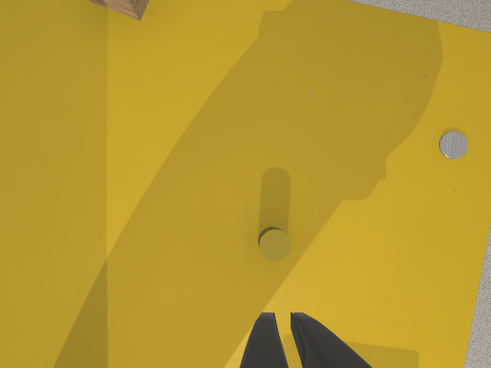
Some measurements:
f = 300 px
forward TCP travel left to the cylinder:
0.077 metres
the coin horizontal offset from tool tip:
0.150 metres to the right
the point at column 88, row 93 along-axis offset from the fingertips:
0.105 metres
the coin axial distance ahead of gripper:
0.102 metres
sideways alignment to the point at column 88, row 93:
0.147 metres to the left
gripper-frame offset to the point at column 192, row 45:
0.062 metres to the left, then 0.180 metres up, then 0.107 metres forward
the point at column 152, row 240 L/R of the fingertips:
Left
